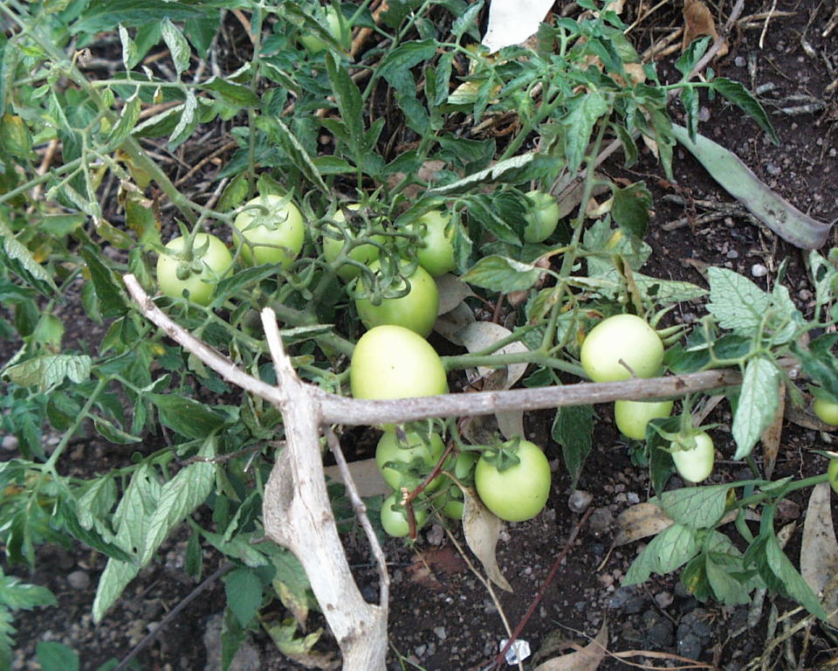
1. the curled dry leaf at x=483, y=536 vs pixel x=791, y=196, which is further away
Pixel x=791, y=196
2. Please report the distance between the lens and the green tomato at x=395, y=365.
686 mm
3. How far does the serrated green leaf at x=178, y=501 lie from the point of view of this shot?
693 mm
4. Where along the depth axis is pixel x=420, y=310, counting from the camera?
753 mm
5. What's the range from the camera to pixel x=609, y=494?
867 mm
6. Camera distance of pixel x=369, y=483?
855 mm
